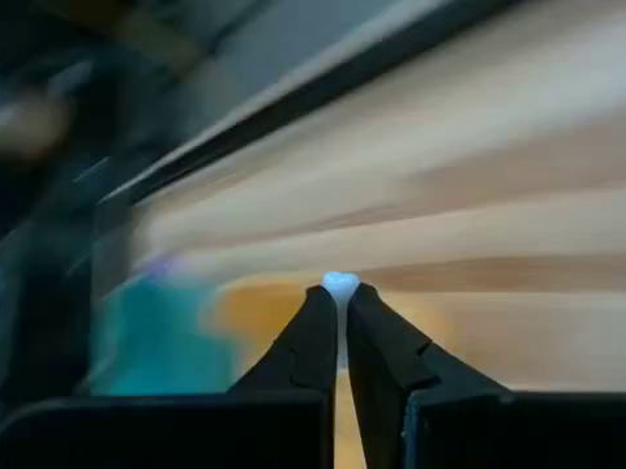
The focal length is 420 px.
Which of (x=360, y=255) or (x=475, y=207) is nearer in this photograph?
(x=475, y=207)

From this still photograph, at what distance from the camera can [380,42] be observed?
0.938 feet

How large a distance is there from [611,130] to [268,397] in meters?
0.208

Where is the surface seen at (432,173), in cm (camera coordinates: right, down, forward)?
(7.2, -3.7, 25.5)

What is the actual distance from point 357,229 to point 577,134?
0.145 meters

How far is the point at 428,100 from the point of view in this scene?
0.263 m

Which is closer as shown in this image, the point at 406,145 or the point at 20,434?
the point at 20,434

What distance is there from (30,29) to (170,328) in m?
2.522

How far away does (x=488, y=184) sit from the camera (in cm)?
22.6

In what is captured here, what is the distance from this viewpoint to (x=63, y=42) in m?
2.283

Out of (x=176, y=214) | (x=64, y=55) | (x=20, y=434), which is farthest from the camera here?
(x=64, y=55)

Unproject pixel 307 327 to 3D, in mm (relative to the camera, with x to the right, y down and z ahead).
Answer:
(-1, 18, 79)

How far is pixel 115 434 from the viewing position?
0.112ft

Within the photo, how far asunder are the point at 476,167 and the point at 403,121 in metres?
0.066

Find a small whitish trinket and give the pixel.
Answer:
(338, 283)

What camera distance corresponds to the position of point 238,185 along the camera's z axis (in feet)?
1.470

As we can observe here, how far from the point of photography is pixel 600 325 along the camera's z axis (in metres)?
0.179

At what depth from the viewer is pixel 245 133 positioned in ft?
1.445
